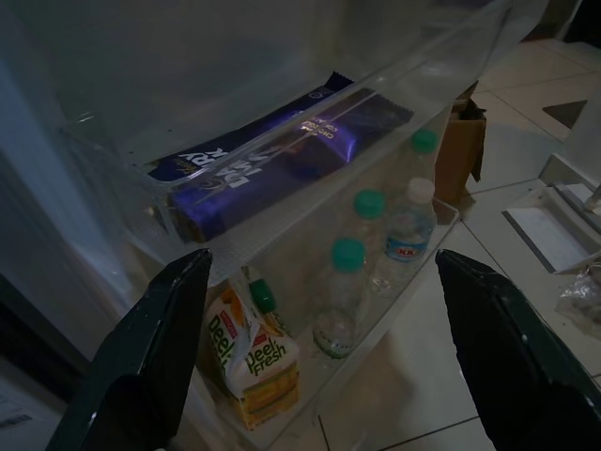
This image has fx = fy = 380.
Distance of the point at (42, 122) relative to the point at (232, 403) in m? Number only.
0.299
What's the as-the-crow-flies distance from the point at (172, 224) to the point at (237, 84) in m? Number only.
0.162
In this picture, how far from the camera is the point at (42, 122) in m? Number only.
0.127
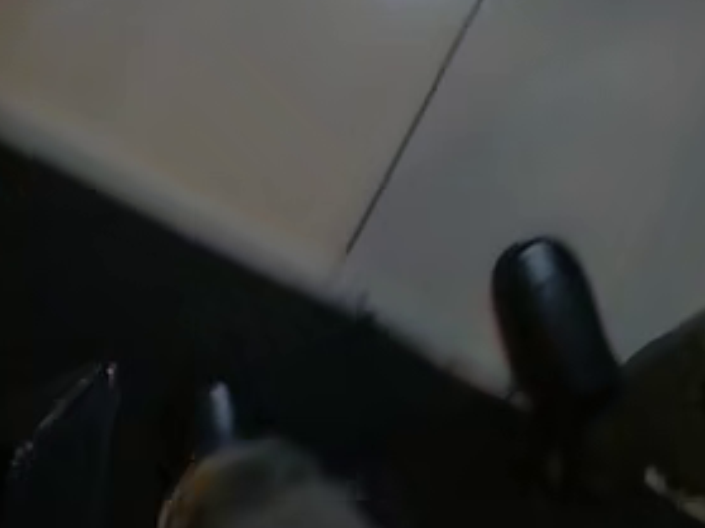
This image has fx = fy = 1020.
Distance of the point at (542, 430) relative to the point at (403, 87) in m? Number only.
0.244
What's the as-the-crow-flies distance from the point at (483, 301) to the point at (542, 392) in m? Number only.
0.071
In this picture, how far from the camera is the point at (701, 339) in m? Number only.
0.446
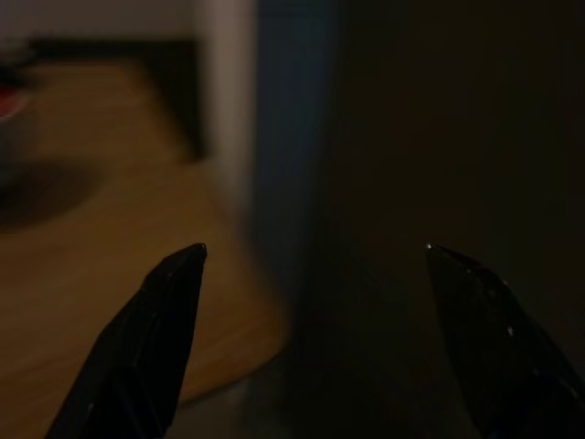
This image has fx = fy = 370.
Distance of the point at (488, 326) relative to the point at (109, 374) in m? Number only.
0.075
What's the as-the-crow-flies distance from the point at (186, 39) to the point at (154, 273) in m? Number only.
0.909
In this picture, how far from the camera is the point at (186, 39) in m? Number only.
0.855
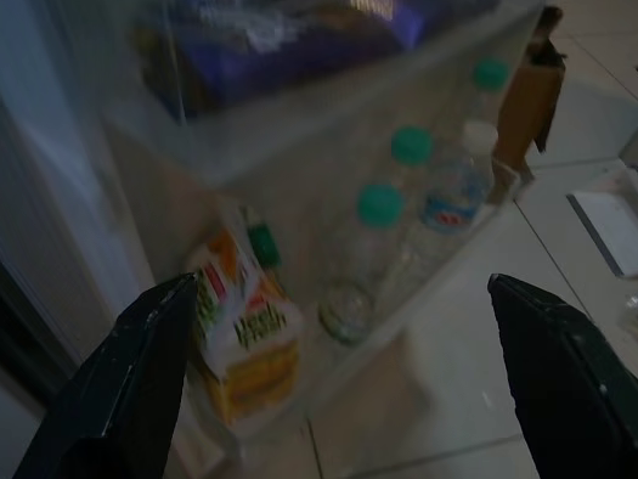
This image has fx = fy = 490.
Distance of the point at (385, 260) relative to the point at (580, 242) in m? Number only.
0.827
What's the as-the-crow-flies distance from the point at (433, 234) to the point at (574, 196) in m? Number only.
0.799
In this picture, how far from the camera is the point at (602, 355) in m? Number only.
0.077
